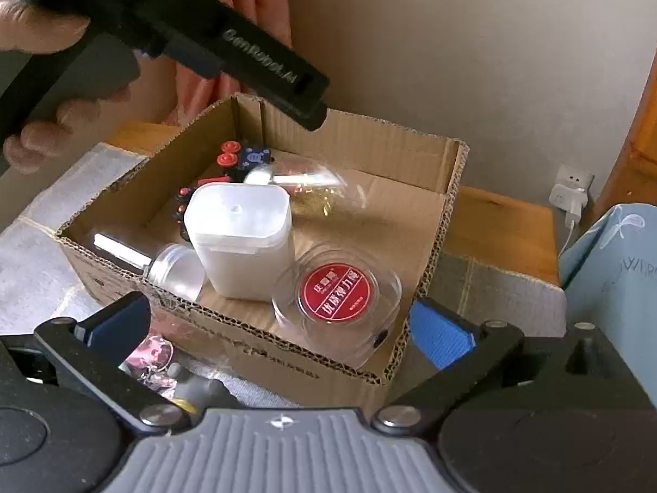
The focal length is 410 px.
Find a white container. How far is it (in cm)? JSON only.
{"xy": [239, 226], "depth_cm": 24.5}
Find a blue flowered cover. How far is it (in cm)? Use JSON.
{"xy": [617, 276], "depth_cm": 42.6}
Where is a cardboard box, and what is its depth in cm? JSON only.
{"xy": [408, 172], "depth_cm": 38.8}
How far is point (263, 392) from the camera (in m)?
0.257
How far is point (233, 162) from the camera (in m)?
0.379
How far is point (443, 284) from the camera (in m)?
0.314
